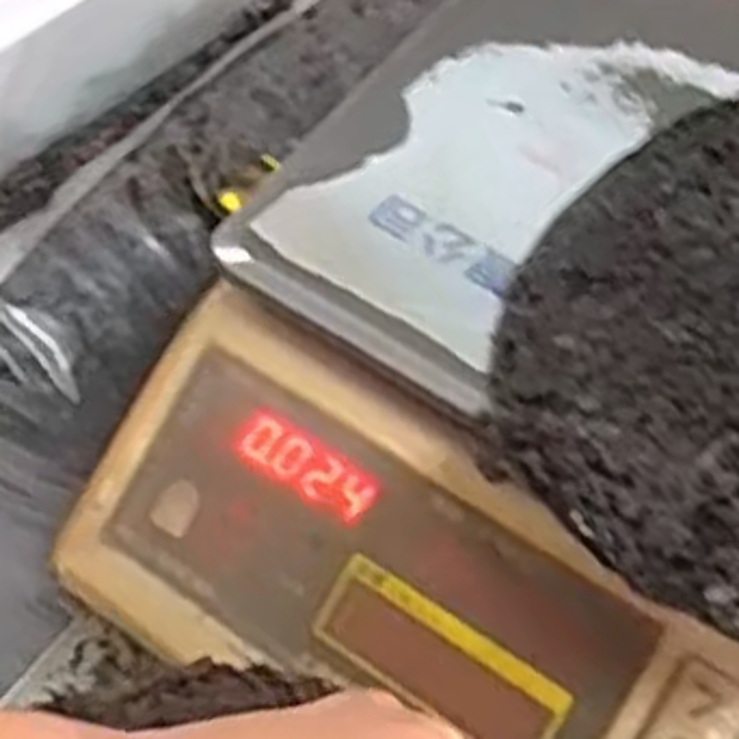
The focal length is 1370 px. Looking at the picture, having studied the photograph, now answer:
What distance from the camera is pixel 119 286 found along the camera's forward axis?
2.002ft

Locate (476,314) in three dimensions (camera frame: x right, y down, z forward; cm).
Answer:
(3.6, -1.9, 46.1)

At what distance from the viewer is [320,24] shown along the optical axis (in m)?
0.691

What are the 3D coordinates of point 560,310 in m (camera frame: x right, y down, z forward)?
(0.060, -0.019, 0.434)

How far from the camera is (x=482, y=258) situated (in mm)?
474

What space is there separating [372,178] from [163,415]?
4.49 inches

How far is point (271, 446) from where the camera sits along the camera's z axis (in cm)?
48.2

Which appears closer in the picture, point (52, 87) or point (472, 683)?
point (472, 683)

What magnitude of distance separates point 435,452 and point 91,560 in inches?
5.27

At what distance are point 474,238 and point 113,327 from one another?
199 millimetres

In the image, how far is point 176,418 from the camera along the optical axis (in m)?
0.492

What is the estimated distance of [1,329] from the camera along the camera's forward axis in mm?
579

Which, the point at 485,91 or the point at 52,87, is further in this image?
the point at 52,87

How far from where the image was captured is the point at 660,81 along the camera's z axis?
1.726 ft

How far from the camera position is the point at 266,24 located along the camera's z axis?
2.199 feet

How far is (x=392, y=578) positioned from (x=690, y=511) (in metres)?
0.122

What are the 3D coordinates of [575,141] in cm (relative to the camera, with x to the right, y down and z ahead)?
(7.7, -8.5, 50.6)

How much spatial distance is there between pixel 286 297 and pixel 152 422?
7.3cm

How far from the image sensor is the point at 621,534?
378 mm

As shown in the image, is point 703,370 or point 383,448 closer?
point 703,370

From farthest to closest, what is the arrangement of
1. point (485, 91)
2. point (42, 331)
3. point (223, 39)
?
1. point (223, 39)
2. point (42, 331)
3. point (485, 91)

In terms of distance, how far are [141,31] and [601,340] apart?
30.0 centimetres

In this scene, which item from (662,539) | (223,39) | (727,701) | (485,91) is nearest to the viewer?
(662,539)
